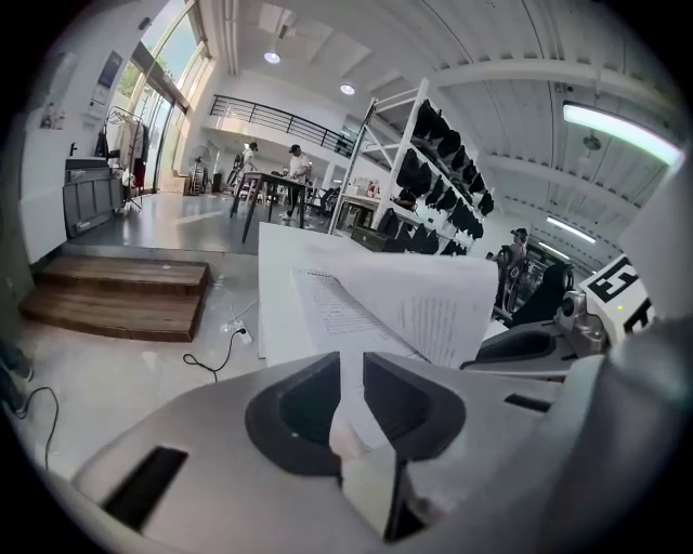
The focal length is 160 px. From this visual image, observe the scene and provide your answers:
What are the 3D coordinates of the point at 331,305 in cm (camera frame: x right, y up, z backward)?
(-2.3, -4.3, -21.4)

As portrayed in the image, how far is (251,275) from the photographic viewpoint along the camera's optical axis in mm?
1323

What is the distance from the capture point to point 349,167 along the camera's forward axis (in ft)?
4.188

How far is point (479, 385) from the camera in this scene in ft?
0.139

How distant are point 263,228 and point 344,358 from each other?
0.493m

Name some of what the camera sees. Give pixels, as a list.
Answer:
- raised printed pages [432, 310]

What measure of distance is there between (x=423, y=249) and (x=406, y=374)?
146.1cm

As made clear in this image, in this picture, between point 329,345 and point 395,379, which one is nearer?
point 395,379

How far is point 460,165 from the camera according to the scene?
111.6 cm

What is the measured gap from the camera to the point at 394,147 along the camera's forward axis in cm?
93.2

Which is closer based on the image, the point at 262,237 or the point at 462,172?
the point at 262,237

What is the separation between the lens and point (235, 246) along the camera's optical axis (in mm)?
1303

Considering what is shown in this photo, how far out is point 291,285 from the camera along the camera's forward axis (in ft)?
0.769

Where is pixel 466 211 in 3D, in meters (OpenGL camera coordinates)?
(1.275, 0.679, -1.493)

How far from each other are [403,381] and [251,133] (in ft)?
19.256

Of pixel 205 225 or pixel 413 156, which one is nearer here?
pixel 413 156

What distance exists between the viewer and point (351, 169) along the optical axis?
128.8 centimetres

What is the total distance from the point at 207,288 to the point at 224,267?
223 millimetres
